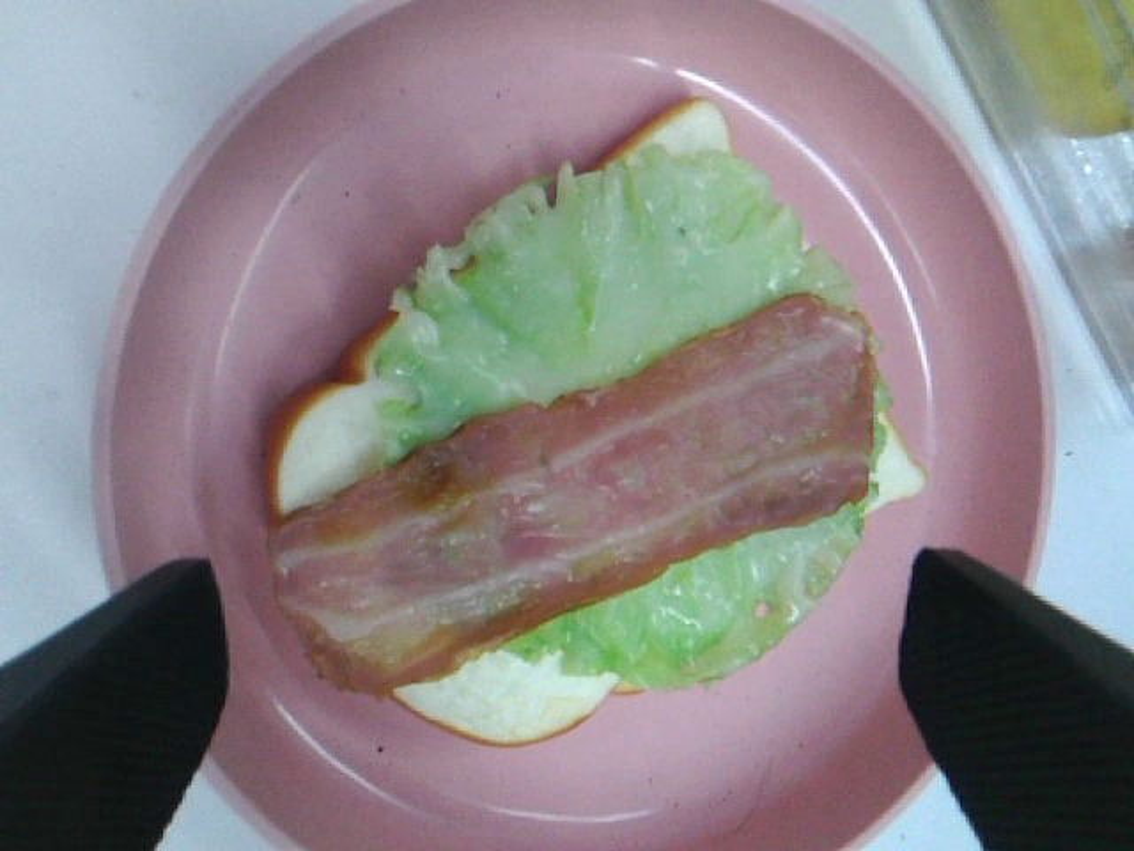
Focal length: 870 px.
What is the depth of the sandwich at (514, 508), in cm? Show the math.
Real span ≈ 14.2 cm
Edge pixels: (309, 654), (846, 274)
Apparent span = √((846 - 309)² + (654 - 274)²) = 658 px
Distance from the camera = focal length × real span / apparent span = 870 × 14.2 / 658 = 18.8 cm
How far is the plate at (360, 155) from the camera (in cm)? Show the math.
Real span ≈ 20.8 cm
Edge pixels: (96, 425), (1048, 425)
Apparent span = 1048 - 96 = 952 px
Distance from the camera = focal length × real span / apparent span = 870 × 20.8 / 952 = 19.0 cm
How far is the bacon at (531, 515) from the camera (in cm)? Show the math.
Real span ≈ 13.1 cm
Edge pixels: (292, 616), (876, 372)
Apparent span = √((876 - 292)² + (616 - 372)²) = 633 px
Distance from the camera = focal length × real span / apparent span = 870 × 13.1 / 633 = 18.0 cm
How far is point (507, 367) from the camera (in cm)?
18.0
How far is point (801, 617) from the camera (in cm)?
20.2
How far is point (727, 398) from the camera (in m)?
0.185
